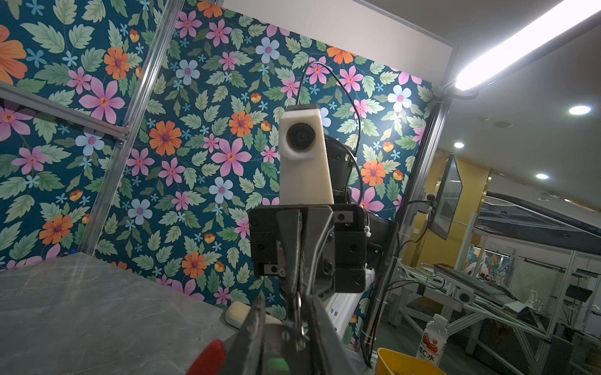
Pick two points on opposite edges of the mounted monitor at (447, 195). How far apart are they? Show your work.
Real span ~ 20.5 cm
Opposite edges: (436, 234), (457, 166)
Apparent span = sqrt((457 - 436)**2 + (234 - 166)**2) = 71 px
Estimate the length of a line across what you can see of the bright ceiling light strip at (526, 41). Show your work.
Real span ~ 4.8 cm
Opposite edges: (520, 30), (532, 50)
Apparent span = sqrt((532 - 520)**2 + (50 - 30)**2) = 23 px
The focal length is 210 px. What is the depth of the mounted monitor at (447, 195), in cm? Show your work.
Distance from the camera = focal length * real span / apparent span = 210 * 20.5 / 71 = 60.6 cm
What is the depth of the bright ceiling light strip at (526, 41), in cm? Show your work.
Distance from the camera = focal length * real span / apparent span = 210 * 4.8 / 23 = 43.8 cm
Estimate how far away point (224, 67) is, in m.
0.755
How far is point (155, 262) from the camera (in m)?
0.753
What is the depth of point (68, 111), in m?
0.534
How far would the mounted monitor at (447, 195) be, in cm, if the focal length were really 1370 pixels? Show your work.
Distance from the camera = focal length * real span / apparent span = 1370 * 20.5 / 71 = 395.6 cm
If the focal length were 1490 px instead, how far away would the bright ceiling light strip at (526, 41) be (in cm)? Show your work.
Distance from the camera = focal length * real span / apparent span = 1490 * 4.8 / 23 = 311.0 cm
